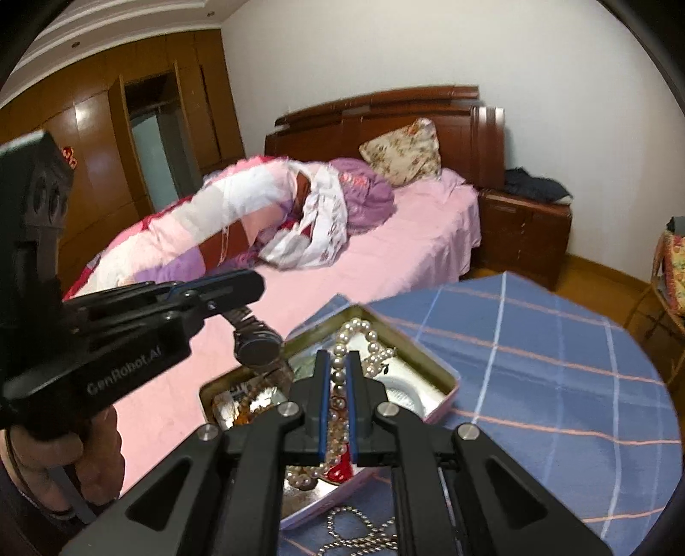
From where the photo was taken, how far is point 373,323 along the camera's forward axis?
28.7 cm

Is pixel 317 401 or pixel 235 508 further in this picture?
pixel 317 401

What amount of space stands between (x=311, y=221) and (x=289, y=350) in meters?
0.62

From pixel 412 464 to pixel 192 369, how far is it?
56.9 cm

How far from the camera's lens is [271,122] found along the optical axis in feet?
7.23

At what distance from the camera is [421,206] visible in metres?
1.08

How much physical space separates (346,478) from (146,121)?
12.838ft

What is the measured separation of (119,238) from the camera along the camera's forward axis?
27.57 inches

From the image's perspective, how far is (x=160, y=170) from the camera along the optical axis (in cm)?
258.9

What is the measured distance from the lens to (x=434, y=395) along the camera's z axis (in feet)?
0.73

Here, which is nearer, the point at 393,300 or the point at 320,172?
the point at 393,300

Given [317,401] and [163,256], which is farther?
[163,256]

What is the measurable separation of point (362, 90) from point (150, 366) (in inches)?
82.85

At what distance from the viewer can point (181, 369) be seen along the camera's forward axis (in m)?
0.50

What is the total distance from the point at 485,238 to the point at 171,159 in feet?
11.28

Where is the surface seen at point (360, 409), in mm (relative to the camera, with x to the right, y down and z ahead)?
(9, 38, 79)

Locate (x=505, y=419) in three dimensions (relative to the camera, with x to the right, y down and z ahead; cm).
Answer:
(16.4, 12.1, 18.9)

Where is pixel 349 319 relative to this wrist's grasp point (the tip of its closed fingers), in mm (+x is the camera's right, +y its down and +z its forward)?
(17, -5, 172)

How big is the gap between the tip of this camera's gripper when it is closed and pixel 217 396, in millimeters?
177

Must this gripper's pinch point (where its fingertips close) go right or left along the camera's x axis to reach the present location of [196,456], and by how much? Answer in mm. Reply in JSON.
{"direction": "left", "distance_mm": 37}

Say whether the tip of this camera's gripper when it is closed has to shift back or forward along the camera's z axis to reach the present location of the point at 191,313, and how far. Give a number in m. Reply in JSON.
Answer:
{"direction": "back", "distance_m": 0.029}

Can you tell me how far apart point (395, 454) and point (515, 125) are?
178.8 cm

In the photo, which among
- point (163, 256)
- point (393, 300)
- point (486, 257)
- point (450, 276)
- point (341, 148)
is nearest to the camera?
point (393, 300)

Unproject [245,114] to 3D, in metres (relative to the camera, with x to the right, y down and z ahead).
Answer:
(-0.999, -2.002, 2.345)

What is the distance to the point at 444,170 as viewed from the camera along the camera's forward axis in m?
1.26

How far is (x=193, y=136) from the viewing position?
2.09 m

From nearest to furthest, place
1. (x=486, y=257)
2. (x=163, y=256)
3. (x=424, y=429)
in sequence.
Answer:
(x=424, y=429)
(x=163, y=256)
(x=486, y=257)
